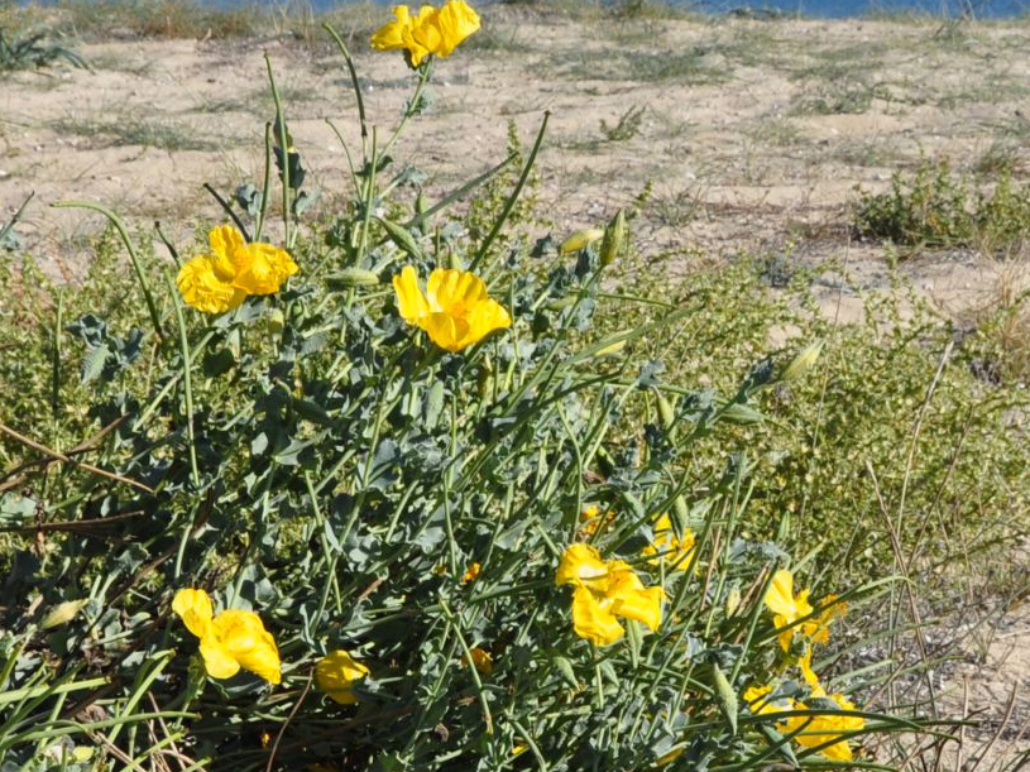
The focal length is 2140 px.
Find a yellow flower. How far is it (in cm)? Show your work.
Pixel: (233, 272)
Edge pixels: (177, 286), (290, 255)
Span in pixels = √((290 - 177)² + (286 - 255)²) = 117 px
True span ≈ 6.9 cm
Depth = focal length × true span / span in pixels = 2140 × 6.9 / 117 = 126.2 cm
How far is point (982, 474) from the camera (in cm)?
191.7
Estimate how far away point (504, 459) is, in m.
1.311
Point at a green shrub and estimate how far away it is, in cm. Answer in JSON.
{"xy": [394, 543], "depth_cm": 130.8}
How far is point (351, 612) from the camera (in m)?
1.296
